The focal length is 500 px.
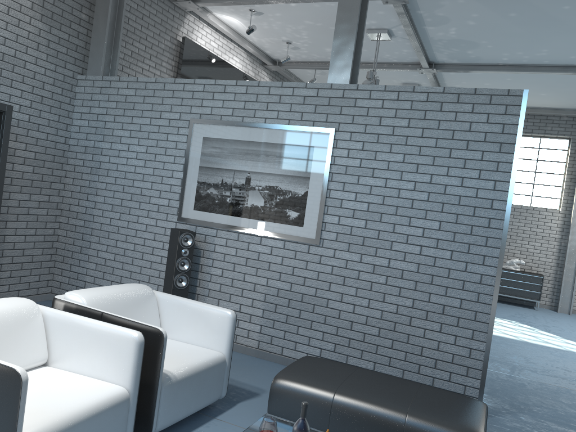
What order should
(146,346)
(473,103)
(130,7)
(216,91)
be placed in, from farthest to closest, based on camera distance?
1. (130,7)
2. (216,91)
3. (473,103)
4. (146,346)

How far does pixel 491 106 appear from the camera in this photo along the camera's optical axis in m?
3.80

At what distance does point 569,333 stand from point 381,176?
5.57 m

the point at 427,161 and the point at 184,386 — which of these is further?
the point at 427,161

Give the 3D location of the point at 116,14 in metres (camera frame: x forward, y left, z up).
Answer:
(5.58, 1.92, 2.25)

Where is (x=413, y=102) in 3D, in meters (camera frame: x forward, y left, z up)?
(4.04, -1.01, 0.92)

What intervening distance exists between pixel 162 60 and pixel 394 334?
15.8ft

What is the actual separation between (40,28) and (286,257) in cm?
337

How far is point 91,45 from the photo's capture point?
214 inches

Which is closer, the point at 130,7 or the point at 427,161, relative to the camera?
the point at 427,161

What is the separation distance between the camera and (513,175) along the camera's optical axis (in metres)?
3.73

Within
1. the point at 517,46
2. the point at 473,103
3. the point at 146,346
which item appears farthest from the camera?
the point at 517,46

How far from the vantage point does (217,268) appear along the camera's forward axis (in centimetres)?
471

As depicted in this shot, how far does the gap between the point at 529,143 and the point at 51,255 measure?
30.7ft

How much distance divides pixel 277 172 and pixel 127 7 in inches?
126

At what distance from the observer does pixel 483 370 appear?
377 cm

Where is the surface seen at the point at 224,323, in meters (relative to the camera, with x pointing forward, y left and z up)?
(3.34, 0.42, -0.72)

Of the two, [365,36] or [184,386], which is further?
[365,36]

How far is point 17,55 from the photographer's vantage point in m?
4.79

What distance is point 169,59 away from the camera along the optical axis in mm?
6850

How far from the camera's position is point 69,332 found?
8.88 ft

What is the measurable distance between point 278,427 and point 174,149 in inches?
125

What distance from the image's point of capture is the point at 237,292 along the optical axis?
182 inches
